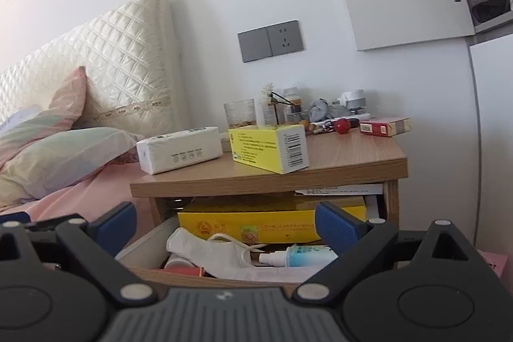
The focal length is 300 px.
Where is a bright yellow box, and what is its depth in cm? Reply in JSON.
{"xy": [278, 149], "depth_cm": 34.1}
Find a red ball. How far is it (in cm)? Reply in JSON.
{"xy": [341, 125], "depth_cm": 54.1}
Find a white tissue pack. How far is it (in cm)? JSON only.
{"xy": [172, 151], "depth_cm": 49.9}
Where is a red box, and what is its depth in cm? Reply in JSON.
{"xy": [388, 127], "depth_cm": 41.5}
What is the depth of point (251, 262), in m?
0.378
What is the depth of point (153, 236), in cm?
41.9
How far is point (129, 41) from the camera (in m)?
0.803
